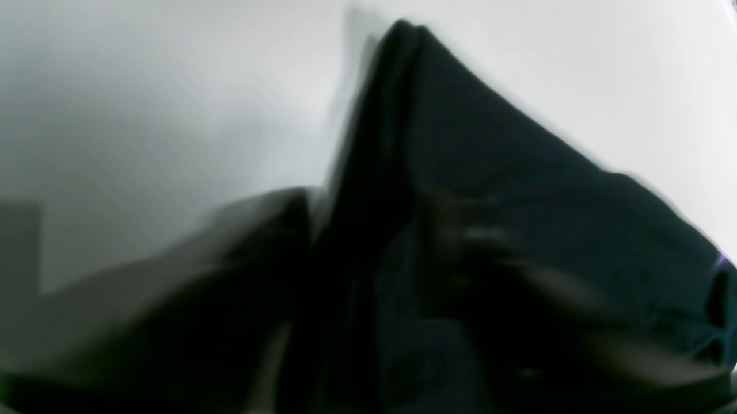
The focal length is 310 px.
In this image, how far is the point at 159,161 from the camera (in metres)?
0.09

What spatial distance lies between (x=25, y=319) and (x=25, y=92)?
5.9 cm

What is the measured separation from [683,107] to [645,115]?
2.17 inches

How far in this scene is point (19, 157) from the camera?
0.256 ft

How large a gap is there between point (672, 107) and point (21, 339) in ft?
1.13

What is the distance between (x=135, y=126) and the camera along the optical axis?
88 mm

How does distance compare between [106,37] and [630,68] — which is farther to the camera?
[630,68]

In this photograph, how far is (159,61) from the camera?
8.9 cm

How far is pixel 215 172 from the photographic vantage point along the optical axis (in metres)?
0.10

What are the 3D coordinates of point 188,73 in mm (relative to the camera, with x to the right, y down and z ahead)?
(-55, -41, 93)

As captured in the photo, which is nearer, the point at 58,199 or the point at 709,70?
the point at 58,199

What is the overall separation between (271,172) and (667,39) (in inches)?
10.93

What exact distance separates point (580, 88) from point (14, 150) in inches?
9.05

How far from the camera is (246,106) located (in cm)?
10.0

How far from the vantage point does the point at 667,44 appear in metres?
0.21

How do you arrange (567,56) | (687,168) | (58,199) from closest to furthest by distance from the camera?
(58,199) < (567,56) < (687,168)

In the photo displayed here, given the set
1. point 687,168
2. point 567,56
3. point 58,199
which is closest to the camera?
point 58,199

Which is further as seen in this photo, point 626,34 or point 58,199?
point 626,34

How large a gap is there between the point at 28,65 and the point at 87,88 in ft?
0.04

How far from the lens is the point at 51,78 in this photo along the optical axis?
8.0 cm

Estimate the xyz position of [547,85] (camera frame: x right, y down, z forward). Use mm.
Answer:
(88, -63, 158)

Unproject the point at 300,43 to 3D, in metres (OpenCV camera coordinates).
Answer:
(-0.025, -0.057, 0.105)

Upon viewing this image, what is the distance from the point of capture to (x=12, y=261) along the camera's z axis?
0.08 meters
